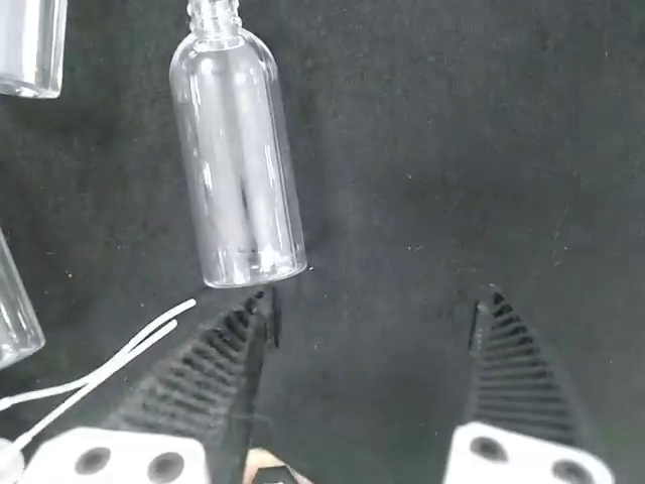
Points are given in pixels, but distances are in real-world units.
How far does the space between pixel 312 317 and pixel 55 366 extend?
0.375 ft

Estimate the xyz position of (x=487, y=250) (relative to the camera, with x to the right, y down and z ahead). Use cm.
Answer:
(7.6, 0.5, 20.5)

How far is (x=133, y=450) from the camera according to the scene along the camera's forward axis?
76 mm

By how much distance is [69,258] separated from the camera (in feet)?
0.639

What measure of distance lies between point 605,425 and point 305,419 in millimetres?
144

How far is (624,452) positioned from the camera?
0.222 m

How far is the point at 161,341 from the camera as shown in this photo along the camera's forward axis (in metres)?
0.202

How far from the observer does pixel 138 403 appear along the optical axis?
8.9 cm

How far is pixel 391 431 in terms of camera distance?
213mm

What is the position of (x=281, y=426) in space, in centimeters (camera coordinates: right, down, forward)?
(-1.6, 8.5, 20.9)

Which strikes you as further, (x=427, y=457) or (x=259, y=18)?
(x=427, y=457)

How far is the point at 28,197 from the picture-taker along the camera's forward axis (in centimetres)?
19.0

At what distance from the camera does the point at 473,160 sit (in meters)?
0.200

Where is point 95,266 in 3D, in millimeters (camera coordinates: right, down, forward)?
(-95, 12, 196)

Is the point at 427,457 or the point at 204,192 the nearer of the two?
the point at 204,192

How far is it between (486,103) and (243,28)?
10.6cm

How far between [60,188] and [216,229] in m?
0.069

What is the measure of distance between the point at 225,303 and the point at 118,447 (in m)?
0.125

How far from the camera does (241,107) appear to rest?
16.8cm

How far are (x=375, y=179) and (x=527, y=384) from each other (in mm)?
122
